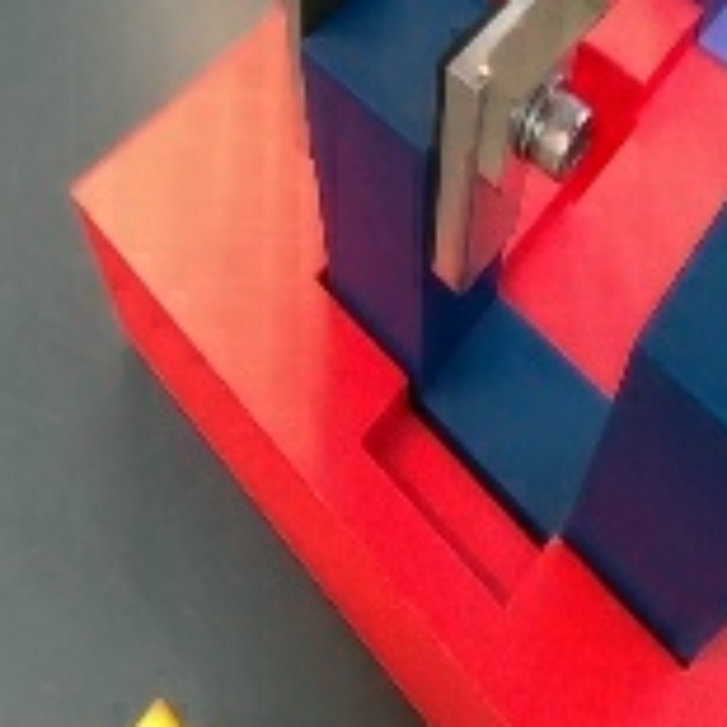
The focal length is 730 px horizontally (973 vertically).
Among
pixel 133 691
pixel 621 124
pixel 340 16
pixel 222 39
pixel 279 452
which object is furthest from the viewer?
pixel 222 39

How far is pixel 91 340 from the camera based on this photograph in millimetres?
237

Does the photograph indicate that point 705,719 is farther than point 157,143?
No

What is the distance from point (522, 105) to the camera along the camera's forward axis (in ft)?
0.365

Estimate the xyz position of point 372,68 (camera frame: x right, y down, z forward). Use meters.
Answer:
(0.002, -0.041, 0.133)

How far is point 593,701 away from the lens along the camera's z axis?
14.1 cm

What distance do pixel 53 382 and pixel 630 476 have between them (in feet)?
0.585

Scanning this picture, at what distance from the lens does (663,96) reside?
0.219m

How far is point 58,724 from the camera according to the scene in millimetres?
191

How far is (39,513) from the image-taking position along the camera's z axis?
21.4 cm

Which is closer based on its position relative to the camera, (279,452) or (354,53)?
(354,53)

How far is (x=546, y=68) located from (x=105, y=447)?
0.536 ft

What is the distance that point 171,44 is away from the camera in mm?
293

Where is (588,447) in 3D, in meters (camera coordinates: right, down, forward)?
(0.054, 0.015, 0.176)

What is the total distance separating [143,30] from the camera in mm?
296

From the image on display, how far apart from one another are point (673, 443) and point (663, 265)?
0.091 meters

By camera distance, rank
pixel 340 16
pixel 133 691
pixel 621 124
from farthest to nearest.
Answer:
pixel 621 124, pixel 133 691, pixel 340 16

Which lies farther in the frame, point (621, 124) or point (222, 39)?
point (222, 39)

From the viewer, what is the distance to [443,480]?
0.173m

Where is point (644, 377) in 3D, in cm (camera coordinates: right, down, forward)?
(4.3, 0.2, 11.2)

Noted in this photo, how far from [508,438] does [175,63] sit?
7.41 inches

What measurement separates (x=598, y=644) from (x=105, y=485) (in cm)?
14.3

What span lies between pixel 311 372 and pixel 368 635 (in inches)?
2.20
